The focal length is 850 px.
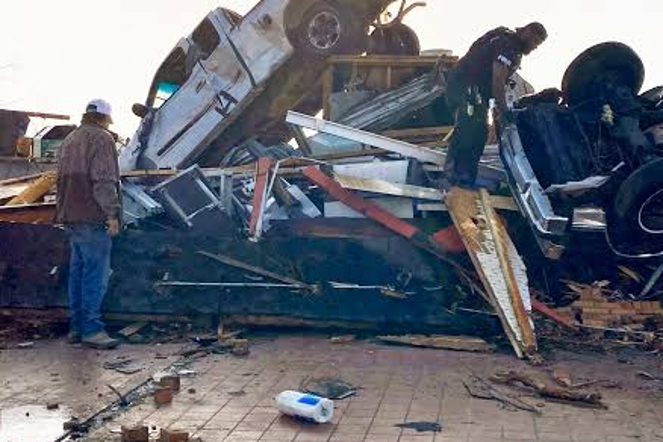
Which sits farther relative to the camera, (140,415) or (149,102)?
(149,102)

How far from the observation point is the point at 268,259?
28.4ft

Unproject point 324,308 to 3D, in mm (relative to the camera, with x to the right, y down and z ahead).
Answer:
(-62, 840, 8264)

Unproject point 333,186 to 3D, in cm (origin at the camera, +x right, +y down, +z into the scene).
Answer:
(3, -36, 896)

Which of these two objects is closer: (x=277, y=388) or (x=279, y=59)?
(x=277, y=388)

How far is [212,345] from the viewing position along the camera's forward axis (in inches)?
302

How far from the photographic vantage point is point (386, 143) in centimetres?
983

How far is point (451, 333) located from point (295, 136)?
495cm

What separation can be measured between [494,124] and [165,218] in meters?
4.15

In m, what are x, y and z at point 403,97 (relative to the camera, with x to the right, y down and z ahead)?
(1.04, -1.78, 12.18)

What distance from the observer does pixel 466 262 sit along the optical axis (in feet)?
27.6

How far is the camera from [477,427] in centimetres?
521

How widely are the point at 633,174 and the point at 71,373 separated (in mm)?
5111

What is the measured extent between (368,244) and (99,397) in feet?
11.3

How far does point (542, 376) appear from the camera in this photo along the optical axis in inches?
259

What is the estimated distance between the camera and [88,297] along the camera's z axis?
7.74 metres

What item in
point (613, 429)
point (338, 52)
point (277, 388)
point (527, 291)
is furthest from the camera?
point (338, 52)

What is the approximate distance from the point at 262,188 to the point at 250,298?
1376 mm

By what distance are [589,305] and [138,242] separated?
460cm

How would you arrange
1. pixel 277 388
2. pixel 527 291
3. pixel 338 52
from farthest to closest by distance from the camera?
pixel 338 52 > pixel 527 291 > pixel 277 388

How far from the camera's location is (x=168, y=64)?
45.3 feet

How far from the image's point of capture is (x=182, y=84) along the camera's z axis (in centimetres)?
1358

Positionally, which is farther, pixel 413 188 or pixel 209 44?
pixel 209 44
